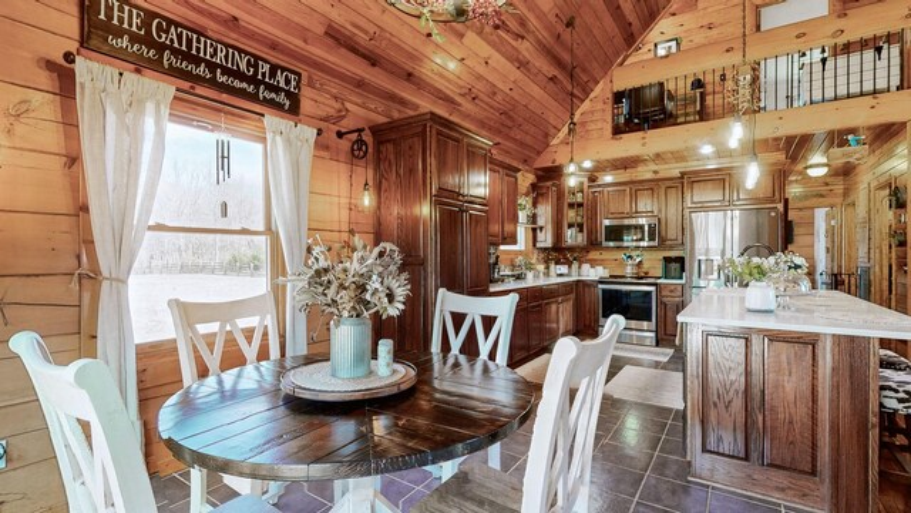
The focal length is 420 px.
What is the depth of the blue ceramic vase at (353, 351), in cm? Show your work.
Edge pixels: (350, 317), (350, 378)
Physical size ≈ 22.1 cm
Size in the image = 378 − 317 = 61 px
Depth = focal length × physical size ÷ size in the image = 420 × 22.1 ÷ 61 = 152.2 cm
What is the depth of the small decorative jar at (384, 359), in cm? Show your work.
Edge pixels: (385, 338), (385, 376)
Physical size ≈ 14.4 cm
Size in the image = 376 − 338 = 38 px
Depth = focal length × physical size ÷ size in the image = 420 × 14.4 ÷ 38 = 159.2 cm
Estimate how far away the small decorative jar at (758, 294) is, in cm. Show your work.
Edge pixels: (744, 296), (776, 296)
Physical size ≈ 18.5 cm
Size in the image = 776 − 744 = 32 px
Depth = focal length × physical size ÷ size in the image = 420 × 18.5 ÷ 32 = 242.8 cm
